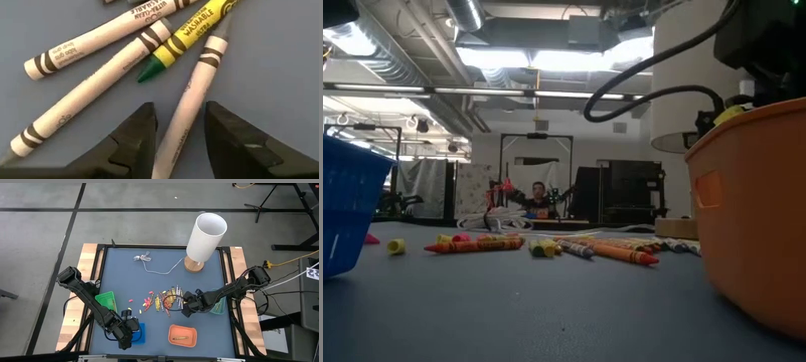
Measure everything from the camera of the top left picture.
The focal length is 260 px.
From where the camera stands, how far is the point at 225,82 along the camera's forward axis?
0.108 m

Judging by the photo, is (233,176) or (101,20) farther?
(101,20)

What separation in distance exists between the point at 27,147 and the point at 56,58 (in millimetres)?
37

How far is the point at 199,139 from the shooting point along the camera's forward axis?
0.108 metres

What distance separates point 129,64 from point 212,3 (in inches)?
1.61

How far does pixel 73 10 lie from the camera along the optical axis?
0.106 meters

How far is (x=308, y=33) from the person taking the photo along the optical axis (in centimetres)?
10.7

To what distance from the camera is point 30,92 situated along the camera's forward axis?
0.349 ft

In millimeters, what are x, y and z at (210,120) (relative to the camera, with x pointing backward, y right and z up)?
(-94, 18, -11)

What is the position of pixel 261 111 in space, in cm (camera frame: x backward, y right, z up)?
(-10.8, 4.2, -0.9)

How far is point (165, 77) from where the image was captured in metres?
0.107

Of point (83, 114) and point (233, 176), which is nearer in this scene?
point (233, 176)

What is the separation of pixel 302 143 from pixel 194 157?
0.147ft

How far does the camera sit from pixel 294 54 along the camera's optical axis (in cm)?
10.8

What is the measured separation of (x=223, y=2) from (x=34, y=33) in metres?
0.078

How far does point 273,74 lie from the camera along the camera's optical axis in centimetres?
10.8

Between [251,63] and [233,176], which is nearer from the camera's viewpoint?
[233,176]

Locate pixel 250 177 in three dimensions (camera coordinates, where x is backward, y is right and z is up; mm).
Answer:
(-66, 23, -21)

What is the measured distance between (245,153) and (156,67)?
49mm

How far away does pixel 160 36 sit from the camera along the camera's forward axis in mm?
102

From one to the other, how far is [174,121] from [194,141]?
0.012 metres
